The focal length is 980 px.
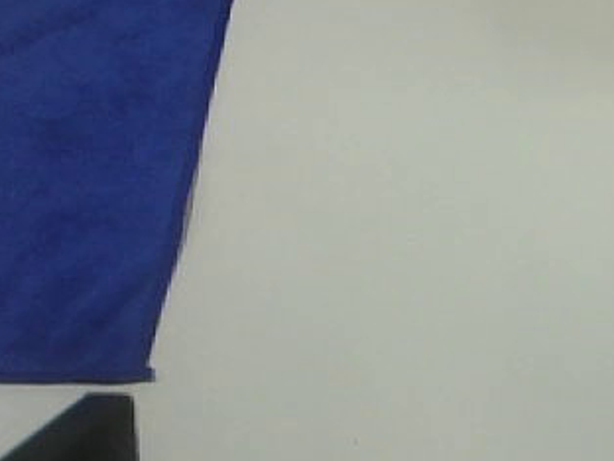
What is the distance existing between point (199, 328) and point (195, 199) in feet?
0.181

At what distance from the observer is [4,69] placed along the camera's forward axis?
0.419 m

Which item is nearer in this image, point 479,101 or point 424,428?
point 424,428

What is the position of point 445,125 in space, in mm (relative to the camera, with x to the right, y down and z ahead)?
(55, -42, 390)

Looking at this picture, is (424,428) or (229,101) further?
(229,101)

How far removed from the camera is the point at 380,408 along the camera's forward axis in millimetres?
324

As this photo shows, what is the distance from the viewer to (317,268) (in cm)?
35.7

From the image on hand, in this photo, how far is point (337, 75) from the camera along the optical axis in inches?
16.16

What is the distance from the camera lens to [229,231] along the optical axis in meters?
0.371

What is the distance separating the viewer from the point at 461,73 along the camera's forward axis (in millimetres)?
405

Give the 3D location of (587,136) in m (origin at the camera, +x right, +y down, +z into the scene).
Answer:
(0.111, -0.037, 0.380)

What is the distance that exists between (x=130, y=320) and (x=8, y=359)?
1.59 inches

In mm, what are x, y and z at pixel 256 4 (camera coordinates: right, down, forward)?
(-22, -100, 439)

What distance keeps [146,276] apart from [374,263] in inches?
3.20

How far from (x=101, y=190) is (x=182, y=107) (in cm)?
4.8

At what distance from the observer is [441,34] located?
0.420 m

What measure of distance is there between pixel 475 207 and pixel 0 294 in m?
0.171

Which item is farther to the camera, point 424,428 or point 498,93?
point 498,93

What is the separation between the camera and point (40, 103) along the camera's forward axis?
0.407 metres

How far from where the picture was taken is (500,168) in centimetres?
37.5

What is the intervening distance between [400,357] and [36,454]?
0.238 m
